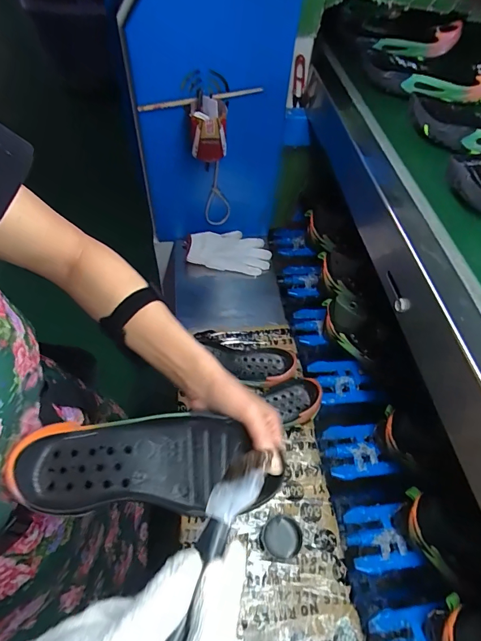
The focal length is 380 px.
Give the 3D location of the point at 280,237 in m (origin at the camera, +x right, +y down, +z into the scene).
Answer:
(0.107, -0.220, 1.019)

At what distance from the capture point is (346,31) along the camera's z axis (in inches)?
30.74

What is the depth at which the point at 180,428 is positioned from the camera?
0.382 m

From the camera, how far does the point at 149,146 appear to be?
2.629 feet

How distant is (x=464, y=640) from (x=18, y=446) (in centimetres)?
59.2

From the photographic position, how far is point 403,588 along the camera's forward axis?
72.8 centimetres

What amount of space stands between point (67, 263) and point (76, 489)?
0.229 metres

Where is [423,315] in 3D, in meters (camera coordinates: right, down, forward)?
(0.204, -0.005, 0.427)

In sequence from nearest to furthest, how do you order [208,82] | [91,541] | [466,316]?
[466,316] → [91,541] → [208,82]

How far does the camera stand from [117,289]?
1.420 ft

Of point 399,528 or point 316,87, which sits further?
point 316,87

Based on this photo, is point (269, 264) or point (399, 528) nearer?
point (399, 528)

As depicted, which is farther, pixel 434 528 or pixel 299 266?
pixel 299 266

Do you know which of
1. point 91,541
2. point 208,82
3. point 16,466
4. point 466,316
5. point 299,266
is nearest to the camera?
point 16,466

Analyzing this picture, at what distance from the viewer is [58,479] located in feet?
1.152

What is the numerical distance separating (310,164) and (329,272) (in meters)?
0.240

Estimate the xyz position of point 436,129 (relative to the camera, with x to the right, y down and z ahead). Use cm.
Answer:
(27.6, -26.9, 54.1)

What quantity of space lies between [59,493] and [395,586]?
699mm

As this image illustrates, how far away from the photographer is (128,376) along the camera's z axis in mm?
961

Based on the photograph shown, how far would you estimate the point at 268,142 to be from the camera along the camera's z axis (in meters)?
0.836

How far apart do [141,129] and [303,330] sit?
0.535 m

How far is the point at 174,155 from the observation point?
79.5cm

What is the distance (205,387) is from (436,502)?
43.5cm
